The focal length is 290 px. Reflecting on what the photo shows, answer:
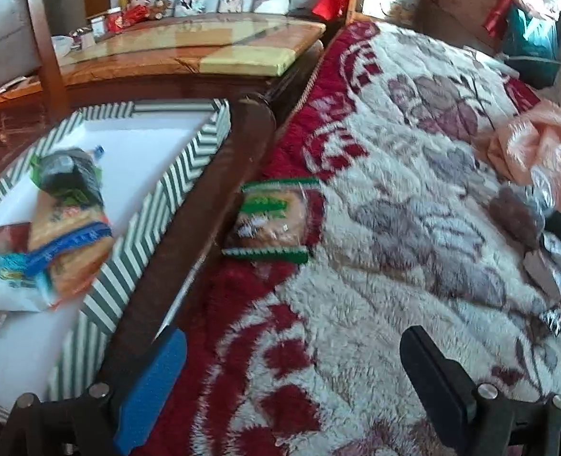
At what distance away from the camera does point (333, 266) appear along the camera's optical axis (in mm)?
205

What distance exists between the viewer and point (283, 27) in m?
0.865

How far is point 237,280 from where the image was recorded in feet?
0.662

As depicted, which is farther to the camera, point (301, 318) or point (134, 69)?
point (134, 69)

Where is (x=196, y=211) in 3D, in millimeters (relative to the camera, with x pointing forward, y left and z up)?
(225, 67, 13)

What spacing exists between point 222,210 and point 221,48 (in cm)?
53.8

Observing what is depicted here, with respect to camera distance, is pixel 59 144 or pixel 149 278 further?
pixel 59 144

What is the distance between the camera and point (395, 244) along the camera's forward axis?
0.207 meters

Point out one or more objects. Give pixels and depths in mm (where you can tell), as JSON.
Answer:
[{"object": "red-and-cream floral blanket", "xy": [392, 157], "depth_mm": 312}, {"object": "orange cracker pack", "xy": [67, 230], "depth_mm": 152}, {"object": "long wooden table", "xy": [200, 43], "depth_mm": 626}, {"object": "dark wooden chair seat", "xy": [220, 205], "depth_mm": 232}, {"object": "green-edged snack packet", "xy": [270, 219], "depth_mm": 201}, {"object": "blue-and-white pack", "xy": [5, 277]}]

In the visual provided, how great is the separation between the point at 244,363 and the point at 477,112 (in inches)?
20.49

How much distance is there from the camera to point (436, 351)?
0.083 meters

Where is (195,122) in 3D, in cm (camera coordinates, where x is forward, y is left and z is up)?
(30.6, 9.5, 11.9)

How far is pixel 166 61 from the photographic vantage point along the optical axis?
52.0 cm

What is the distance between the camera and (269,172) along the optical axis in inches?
11.78

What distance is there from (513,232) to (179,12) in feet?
7.523

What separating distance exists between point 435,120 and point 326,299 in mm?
402

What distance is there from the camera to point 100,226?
0.528 ft

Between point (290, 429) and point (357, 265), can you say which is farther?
point (357, 265)
